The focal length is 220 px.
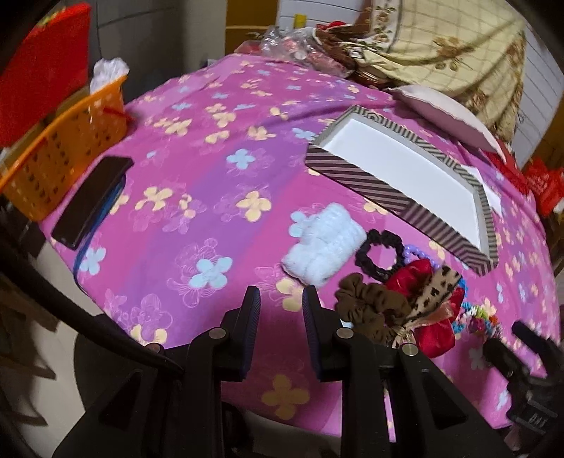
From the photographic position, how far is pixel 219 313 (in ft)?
0.566

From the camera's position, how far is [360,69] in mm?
677

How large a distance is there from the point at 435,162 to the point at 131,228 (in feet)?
1.747

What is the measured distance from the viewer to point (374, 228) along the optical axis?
243 mm

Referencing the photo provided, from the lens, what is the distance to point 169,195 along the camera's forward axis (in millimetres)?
234

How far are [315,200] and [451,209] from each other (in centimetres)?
25.3

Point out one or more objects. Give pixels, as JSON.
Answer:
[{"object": "black phone", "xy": [93, 200]}, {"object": "orange basket", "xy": [59, 155]}]

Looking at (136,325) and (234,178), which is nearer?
(136,325)

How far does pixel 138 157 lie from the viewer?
0.262m

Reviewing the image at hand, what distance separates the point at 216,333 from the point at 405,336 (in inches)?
6.71

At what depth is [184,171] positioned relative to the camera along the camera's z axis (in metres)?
0.257

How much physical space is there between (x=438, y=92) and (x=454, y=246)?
21.66 inches

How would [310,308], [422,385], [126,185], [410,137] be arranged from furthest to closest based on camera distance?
[410,137] > [126,185] > [310,308] > [422,385]

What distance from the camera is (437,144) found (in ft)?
1.417

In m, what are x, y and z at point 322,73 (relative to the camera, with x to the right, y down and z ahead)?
(0.145, -0.588, 0.609)

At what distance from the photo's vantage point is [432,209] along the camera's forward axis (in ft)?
0.911

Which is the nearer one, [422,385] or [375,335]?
[422,385]

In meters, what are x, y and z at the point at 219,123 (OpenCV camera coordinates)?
(-0.103, -0.186, 0.312)
